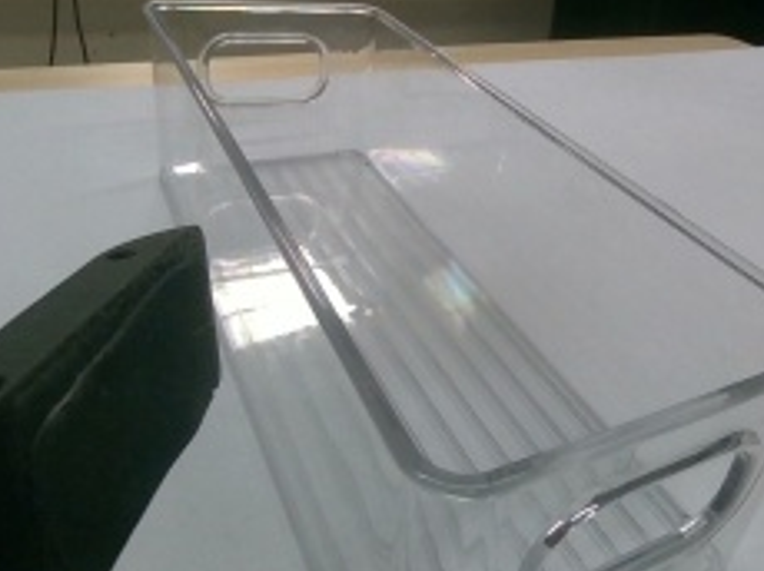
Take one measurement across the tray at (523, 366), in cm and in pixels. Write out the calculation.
Actual size ≈ 12.9 cm
Opposite edges: (287, 506), (550, 126)
Apparent size = √((550 - 287)² + (506 - 126)²) = 462 px
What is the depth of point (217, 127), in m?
0.187
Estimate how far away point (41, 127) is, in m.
0.344
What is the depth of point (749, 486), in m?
0.151
